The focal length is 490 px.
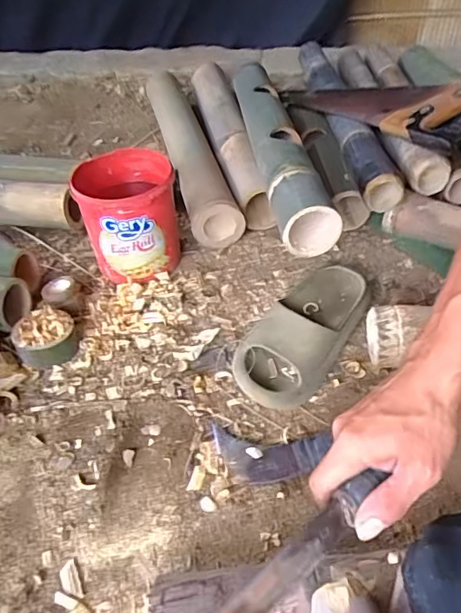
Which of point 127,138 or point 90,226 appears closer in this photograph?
point 90,226

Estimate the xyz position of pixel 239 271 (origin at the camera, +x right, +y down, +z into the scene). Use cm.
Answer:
(1.4, -5.4, 74.4)

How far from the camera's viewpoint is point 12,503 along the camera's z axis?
495mm

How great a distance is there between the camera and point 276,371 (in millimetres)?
591

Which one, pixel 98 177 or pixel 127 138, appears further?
pixel 127 138

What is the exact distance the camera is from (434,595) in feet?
1.14

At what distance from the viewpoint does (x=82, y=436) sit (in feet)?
1.80

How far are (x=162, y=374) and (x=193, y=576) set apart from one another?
0.26m

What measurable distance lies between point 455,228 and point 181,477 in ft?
1.68

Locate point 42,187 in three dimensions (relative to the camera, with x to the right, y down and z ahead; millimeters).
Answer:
(-319, -201, 825)

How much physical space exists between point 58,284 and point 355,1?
1421mm

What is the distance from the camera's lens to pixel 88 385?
60.4 centimetres

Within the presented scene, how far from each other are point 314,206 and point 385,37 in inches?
55.55

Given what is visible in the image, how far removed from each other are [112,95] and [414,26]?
1.10 m

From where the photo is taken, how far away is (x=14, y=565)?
1.476ft

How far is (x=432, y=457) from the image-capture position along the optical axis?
1.039 feet

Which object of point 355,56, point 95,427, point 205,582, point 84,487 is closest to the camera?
point 205,582

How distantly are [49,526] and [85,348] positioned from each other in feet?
0.77

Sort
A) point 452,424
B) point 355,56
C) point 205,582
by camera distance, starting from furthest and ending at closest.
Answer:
point 355,56 > point 205,582 > point 452,424

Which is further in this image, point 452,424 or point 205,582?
point 205,582

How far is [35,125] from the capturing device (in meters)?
1.16

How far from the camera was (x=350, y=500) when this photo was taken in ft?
1.10

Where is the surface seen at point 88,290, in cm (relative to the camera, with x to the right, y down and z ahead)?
(-21.2, -2.4, 72.9)
